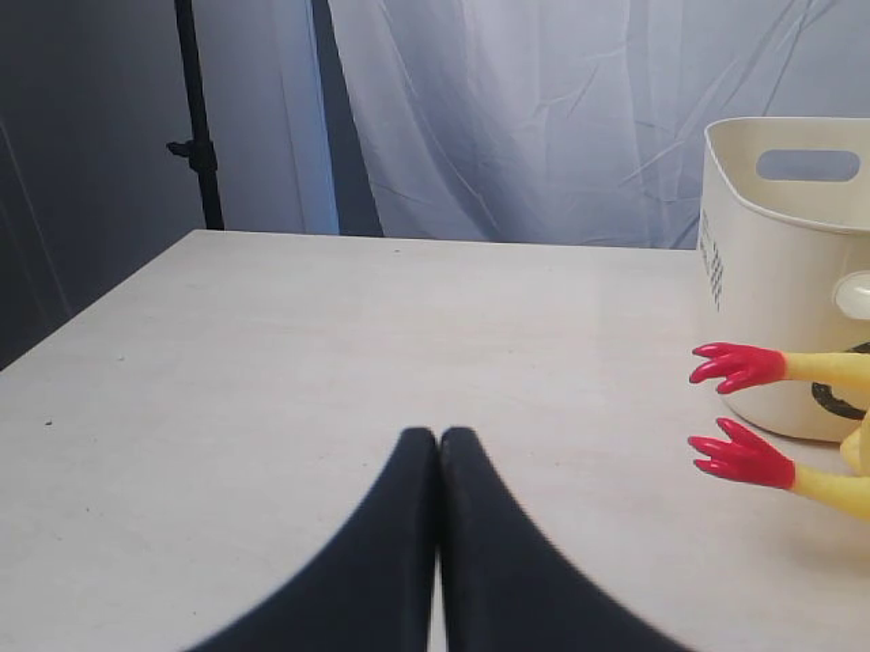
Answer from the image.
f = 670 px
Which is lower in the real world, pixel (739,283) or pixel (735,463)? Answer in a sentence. The one that's lower is pixel (735,463).
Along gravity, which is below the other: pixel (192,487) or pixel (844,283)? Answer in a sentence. Of pixel (192,487) and pixel (844,283), pixel (192,487) is lower.
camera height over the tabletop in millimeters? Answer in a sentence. The camera is 279 millimeters above the tabletop.
